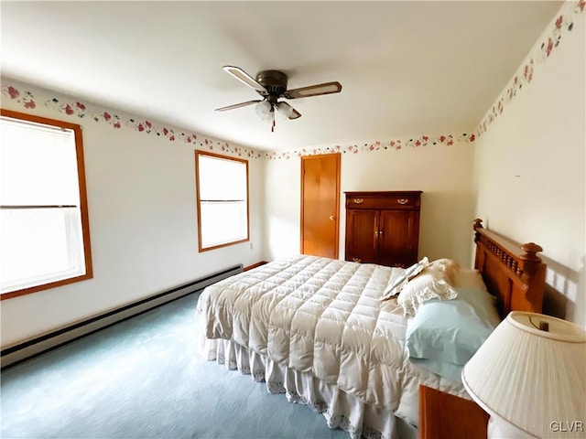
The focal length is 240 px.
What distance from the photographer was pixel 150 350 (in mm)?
2148

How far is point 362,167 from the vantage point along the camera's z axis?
374 cm

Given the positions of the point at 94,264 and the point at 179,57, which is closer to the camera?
the point at 179,57

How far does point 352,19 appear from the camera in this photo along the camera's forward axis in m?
1.22

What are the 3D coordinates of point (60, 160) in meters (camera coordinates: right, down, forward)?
(-2.12, -0.54, 2.19)

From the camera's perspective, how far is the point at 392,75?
69.2 inches

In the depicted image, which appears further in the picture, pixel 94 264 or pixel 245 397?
pixel 94 264

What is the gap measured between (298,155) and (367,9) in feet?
10.1

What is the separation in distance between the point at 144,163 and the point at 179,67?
150cm

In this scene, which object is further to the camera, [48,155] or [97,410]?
[48,155]

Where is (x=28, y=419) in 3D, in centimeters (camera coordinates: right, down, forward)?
(-163, 124, 148)

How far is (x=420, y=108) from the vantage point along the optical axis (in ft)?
7.88

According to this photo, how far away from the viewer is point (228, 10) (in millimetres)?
1172

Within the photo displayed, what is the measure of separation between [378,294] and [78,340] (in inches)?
110

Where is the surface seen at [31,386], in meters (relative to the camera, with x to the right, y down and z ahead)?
(-1.89, 1.21, 1.73)

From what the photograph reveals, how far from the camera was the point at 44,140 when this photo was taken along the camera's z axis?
209cm

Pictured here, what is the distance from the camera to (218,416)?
59.9 inches

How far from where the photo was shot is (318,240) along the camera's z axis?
4.16 meters

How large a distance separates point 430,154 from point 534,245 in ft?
8.83

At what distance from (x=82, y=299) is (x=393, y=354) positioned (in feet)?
9.15

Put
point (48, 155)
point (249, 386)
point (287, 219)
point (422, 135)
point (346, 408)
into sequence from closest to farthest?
point (346, 408), point (249, 386), point (48, 155), point (422, 135), point (287, 219)

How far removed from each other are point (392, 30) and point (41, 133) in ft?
9.29

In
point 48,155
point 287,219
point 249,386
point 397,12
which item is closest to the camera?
point 397,12
